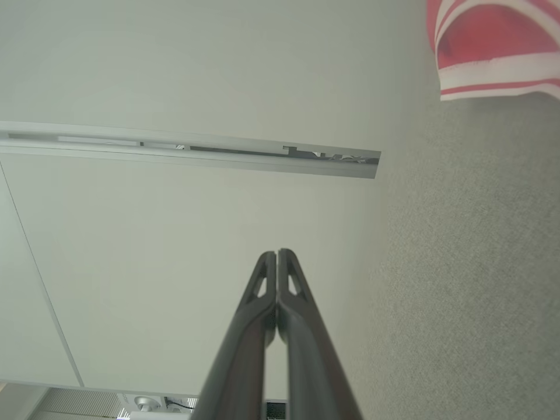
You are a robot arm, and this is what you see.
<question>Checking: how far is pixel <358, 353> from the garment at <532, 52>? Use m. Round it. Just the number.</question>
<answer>0.39</answer>
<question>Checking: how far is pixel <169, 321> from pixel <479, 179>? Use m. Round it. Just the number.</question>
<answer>1.01</answer>
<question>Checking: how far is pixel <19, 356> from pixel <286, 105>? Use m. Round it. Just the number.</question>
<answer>1.41</answer>
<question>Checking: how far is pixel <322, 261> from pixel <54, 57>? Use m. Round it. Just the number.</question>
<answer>0.83</answer>
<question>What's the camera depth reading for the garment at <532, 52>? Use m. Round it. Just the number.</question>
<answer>0.16</answer>
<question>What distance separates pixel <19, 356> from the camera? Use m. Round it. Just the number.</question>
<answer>1.07</answer>
